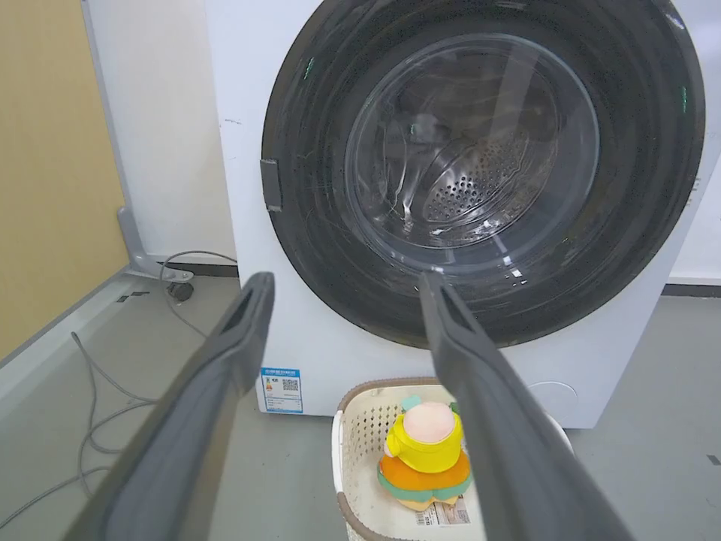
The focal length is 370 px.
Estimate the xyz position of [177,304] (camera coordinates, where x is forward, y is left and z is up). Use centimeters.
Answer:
(106.3, 53.3, -10.0)

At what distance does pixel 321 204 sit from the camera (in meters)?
0.470

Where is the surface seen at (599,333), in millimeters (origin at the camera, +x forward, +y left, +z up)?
(563, -366, -98)

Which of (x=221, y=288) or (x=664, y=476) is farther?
(x=221, y=288)

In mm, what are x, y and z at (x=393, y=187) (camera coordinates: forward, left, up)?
(510, -45, 115)

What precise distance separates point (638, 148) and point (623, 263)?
14.2 centimetres

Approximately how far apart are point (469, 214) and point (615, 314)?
266 millimetres

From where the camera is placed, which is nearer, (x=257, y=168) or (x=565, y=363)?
(x=257, y=168)

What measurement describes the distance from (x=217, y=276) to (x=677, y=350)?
4.262ft

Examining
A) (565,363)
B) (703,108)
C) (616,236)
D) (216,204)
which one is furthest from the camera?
(216,204)

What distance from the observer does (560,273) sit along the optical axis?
49.0cm

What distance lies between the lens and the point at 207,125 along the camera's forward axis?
3.171 ft

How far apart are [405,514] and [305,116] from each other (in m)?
0.581

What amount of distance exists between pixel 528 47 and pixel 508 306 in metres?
0.318

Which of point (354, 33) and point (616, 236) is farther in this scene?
point (616, 236)

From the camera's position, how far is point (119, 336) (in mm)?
938

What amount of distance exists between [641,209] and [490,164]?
18.4 cm

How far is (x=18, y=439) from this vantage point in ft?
2.184

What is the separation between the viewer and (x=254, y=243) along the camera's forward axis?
1.691ft

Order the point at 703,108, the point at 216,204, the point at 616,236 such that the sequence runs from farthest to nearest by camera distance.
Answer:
the point at 216,204
the point at 616,236
the point at 703,108

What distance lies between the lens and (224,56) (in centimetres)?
40.5

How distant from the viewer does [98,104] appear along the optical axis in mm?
912

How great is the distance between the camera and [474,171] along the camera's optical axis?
496 mm
